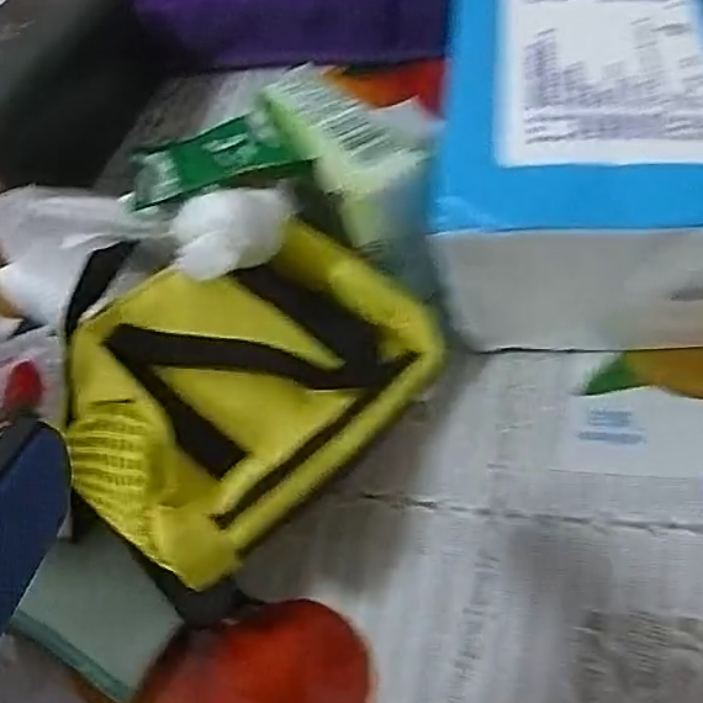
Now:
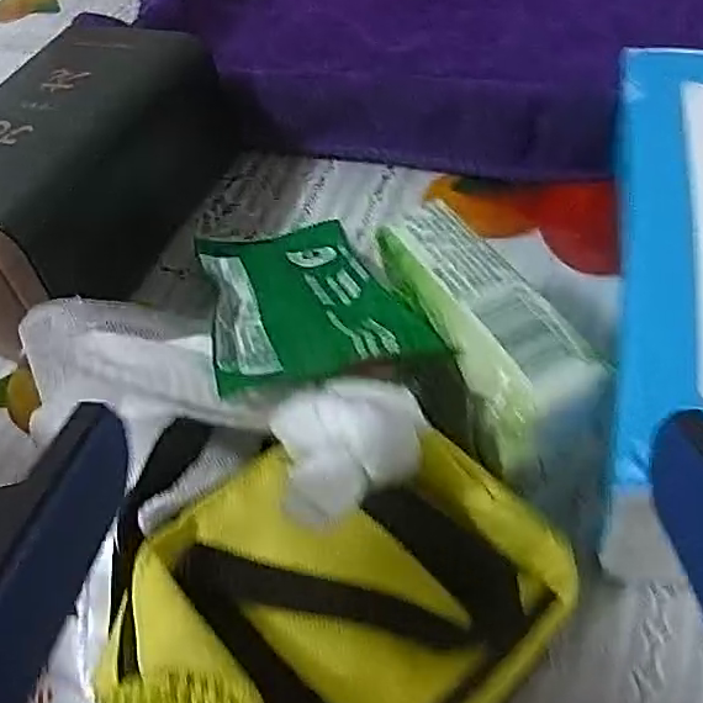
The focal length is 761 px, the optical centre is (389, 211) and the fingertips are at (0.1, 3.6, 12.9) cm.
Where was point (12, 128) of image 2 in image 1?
out of view
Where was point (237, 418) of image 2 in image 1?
[147, 232]
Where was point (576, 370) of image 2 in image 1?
[403, 157]
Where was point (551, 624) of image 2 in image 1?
[417, 374]
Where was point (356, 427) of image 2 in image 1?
[228, 210]
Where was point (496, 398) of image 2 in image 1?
[345, 189]
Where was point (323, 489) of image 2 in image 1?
[202, 258]
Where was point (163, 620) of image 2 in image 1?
[93, 375]
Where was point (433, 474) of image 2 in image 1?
[299, 254]
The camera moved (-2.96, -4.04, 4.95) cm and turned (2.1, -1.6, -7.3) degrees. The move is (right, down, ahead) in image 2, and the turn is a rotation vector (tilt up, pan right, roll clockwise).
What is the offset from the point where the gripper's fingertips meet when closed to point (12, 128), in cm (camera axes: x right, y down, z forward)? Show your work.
Match in image 1: out of view, so can't triangulate
Estimated depth: about 23.7 cm
Right of the camera: about -12.9 cm
Down from the camera: about -2.8 cm
From the fingertips = (right, down, depth) - fingertips = (-12.9, -2.8, 23.7) - (0.1, 3.6, 12.9) = (-13.0, -6.4, 10.8) cm
Is that point where the fingertips would close? no
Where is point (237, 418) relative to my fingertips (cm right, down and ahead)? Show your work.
Match in image 1: (147, 232)
Lens distortion: small
Corrected for the turn = (147, 232) rotated by (-2.1, 1.6, 7.3) degrees = (167, 230)
Disparity in y = 230 - 418 = -188 px
Pixels from centre = 230 - 211 = 19 px
Depth = (focal length * move down - pixels from centre * move ahead) / disparity = (761 * (-4.04) - 19 * 4.95) / (-188) = (-3074.44 - 94.05) / (-188) = -3168.49 / (-188) = 16.9 cm
Right of the camera: about -3.5 cm
Down from the camera: about 4.8 cm
From the fingertips = (right, down, depth) - fingertips = (-3.5, 4.8, 16.9) - (0.1, 3.6, 12.9) = (-3.6, 1.2, 4.0) cm
Is that point where the fingertips would close? no
